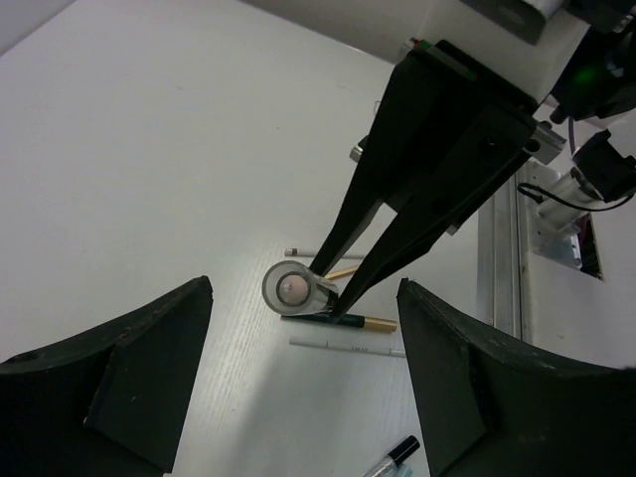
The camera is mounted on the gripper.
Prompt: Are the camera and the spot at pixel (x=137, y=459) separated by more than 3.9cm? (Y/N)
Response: Y

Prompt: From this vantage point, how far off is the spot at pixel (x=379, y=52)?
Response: The spot at pixel (x=379, y=52) sits about 79.4cm away.

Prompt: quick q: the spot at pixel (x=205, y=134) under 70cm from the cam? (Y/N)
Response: Y

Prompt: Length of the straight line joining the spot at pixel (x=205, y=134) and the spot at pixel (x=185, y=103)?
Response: Around 6.3cm.

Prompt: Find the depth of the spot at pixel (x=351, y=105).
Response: About 64.2cm from the camera.

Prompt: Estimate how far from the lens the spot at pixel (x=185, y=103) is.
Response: Roughly 55.0cm from the viewpoint.

